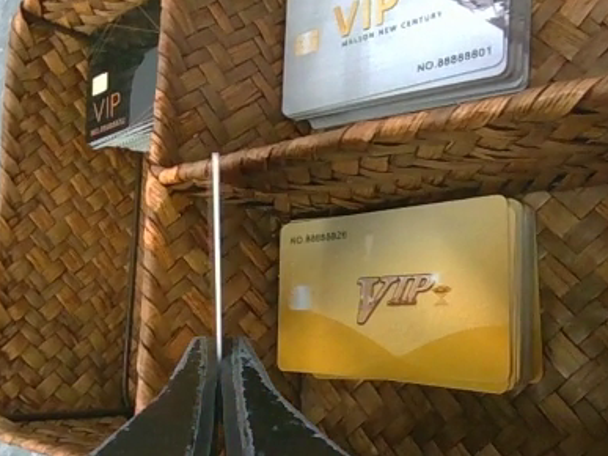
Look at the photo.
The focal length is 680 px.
(1) hey, quick one: which side does the gold card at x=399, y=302 need to scoot toward to be centred horizontally in the picture?
Solution: left
(2) Does the gold card measure wider than 10 centimetres? Answer yes or no.
Solution: No.
